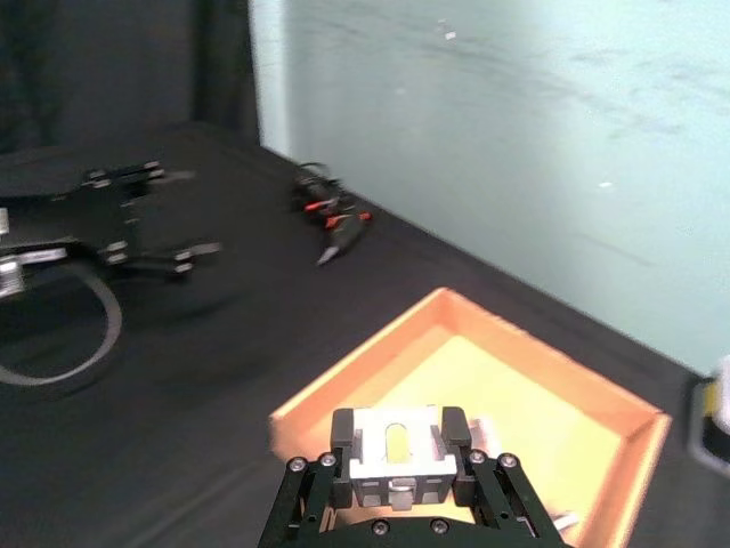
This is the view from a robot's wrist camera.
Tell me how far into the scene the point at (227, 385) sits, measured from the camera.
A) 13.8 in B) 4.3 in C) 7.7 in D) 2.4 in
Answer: A) 13.8 in
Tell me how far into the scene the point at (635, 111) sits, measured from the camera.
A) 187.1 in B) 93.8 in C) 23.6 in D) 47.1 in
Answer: C) 23.6 in
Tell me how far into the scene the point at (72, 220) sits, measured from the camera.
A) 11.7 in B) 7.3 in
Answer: A) 11.7 in
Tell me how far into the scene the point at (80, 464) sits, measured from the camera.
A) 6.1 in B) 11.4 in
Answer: B) 11.4 in
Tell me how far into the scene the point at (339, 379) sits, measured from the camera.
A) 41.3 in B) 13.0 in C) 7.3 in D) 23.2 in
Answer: B) 13.0 in
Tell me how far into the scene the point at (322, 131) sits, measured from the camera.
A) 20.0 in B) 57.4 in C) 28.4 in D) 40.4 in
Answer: D) 40.4 in
